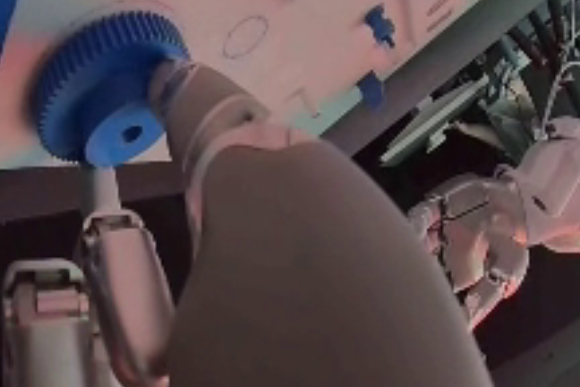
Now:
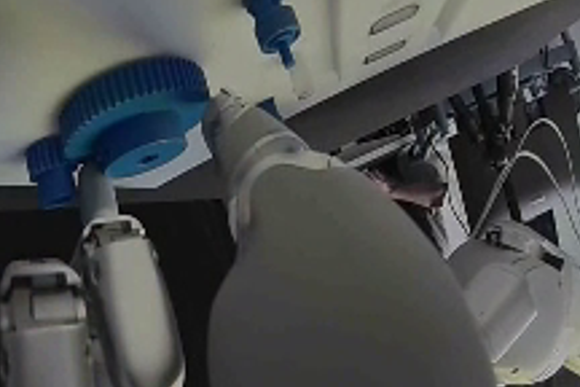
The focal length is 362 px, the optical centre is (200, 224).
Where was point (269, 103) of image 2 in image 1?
[369, 77]
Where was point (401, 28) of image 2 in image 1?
[446, 4]
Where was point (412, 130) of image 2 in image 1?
[483, 72]
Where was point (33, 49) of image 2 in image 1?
[277, 65]
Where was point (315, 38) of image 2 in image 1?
[400, 29]
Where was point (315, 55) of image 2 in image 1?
[401, 37]
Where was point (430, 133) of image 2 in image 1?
[502, 70]
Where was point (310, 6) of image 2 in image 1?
[396, 14]
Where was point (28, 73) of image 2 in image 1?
[269, 78]
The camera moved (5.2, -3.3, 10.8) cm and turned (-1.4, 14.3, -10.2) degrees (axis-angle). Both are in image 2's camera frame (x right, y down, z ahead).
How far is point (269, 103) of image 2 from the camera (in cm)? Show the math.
Match in image 1: (369, 77)
Lens distortion: too large to triangulate
Depth by eye ~ 20.9 cm
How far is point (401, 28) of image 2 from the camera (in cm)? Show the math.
Match in image 1: (446, 4)
Lens distortion: too large to triangulate
Depth by eye ~ 14.6 cm
